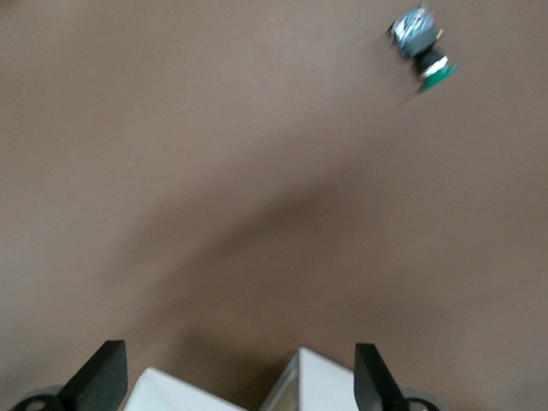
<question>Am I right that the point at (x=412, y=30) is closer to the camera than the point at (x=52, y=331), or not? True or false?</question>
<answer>true</answer>
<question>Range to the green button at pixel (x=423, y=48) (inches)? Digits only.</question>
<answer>16.0</answer>
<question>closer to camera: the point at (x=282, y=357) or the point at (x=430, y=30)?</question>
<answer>point at (x=430, y=30)</answer>
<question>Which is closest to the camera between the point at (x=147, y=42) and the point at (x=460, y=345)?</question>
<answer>point at (x=147, y=42)</answer>
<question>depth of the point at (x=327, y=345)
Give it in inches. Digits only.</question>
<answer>20.9</answer>
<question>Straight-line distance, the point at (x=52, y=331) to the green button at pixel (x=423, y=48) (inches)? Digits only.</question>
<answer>23.8</answer>
